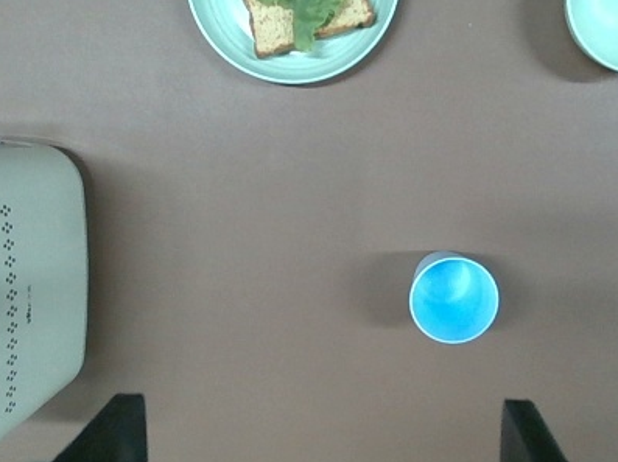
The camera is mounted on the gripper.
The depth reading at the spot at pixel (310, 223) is 606mm.
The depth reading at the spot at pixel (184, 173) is 611mm.
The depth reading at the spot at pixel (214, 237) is 619mm.
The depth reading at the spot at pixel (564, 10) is 545mm.
